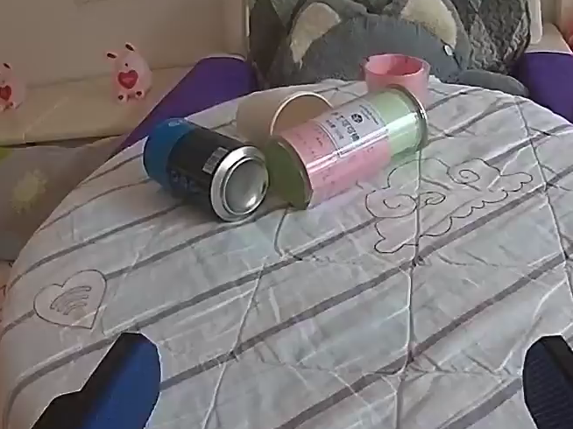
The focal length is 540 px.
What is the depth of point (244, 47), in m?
1.27
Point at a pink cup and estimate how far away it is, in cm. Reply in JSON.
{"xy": [385, 65], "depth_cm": 55.3}
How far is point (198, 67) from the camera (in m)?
1.22
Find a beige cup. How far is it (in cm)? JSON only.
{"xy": [268, 112], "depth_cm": 48.5}
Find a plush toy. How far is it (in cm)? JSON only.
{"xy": [336, 33], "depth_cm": 111.9}
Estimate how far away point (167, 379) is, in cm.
30.9
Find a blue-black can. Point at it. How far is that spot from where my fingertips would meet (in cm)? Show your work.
Where the fingertips would meet: at (342, 350), depth: about 12.9 cm
Blue-black can: at (190, 159), depth: about 43.6 cm
Forward = object depth - fingertip depth = 43.6 - 12.9 = 30.7 cm
Right of the fingertips: about -12.3 cm
Down from the fingertips: about -7.1 cm
Distance = sqrt(forward^2 + right^2 + down^2) = sqrt(30.7^2 + (-12.3)^2 + (-7.1)^2) = 33.8 cm
